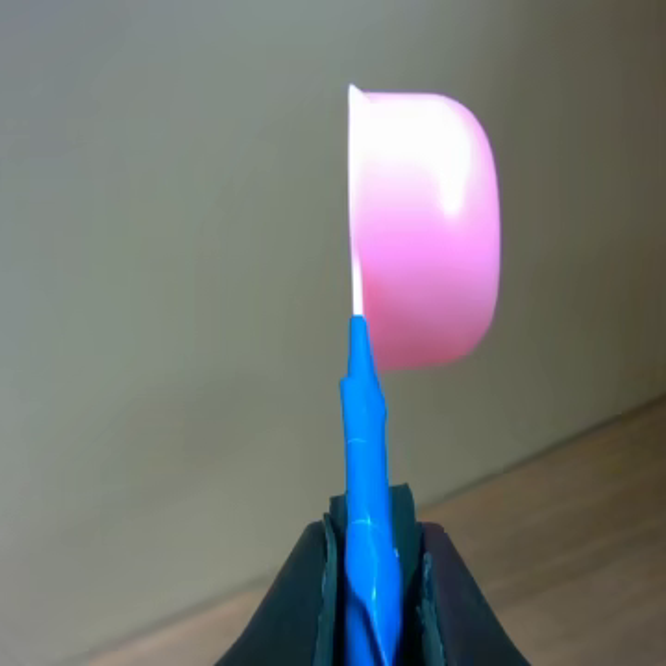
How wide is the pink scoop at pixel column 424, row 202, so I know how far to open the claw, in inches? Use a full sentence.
From the image, the width of the pink scoop at pixel column 424, row 202 is estimated at 1.3 in.
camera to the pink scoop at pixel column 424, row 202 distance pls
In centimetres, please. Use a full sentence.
The pink scoop at pixel column 424, row 202 has a depth from the camera of 13.1 cm.
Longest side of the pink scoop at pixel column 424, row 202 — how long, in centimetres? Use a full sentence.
The maximum extent of the pink scoop at pixel column 424, row 202 is roughly 6.4 cm.
